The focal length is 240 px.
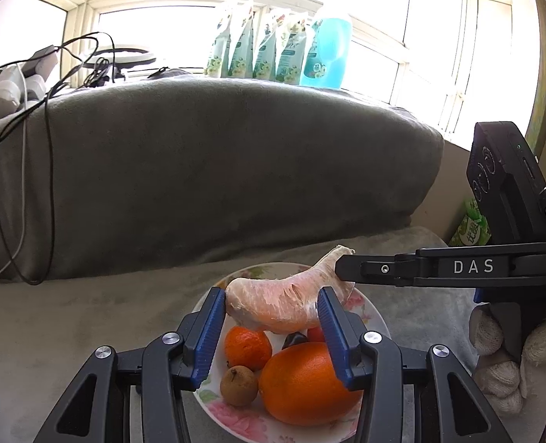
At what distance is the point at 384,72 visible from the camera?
3.468ft

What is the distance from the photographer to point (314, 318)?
0.131 m

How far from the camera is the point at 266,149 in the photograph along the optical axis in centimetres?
23.9

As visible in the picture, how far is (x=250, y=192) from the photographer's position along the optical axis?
263 mm

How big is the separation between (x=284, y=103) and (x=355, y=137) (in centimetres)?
10.7

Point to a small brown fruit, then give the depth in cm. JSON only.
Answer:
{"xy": [239, 386], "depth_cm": 12.8}

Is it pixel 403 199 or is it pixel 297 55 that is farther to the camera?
pixel 297 55

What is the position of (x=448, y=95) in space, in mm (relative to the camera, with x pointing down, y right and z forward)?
(-998, 1358, 1267)

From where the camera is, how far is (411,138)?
30.6 centimetres

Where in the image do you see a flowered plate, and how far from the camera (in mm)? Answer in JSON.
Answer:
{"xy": [370, 314], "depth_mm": 205}

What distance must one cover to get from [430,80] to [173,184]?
1.752 m

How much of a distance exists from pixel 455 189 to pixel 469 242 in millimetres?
213

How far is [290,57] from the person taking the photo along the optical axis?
20.59 inches

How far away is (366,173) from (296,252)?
14.8 centimetres

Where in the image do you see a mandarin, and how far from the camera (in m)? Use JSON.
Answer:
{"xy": [248, 349], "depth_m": 0.153}

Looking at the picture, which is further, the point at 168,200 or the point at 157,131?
the point at 168,200

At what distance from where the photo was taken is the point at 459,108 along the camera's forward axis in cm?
129.2

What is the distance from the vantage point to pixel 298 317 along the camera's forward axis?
0.419 ft

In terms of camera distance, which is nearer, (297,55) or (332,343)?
(332,343)

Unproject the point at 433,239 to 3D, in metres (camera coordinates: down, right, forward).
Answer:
(0.031, 0.310, 0.382)
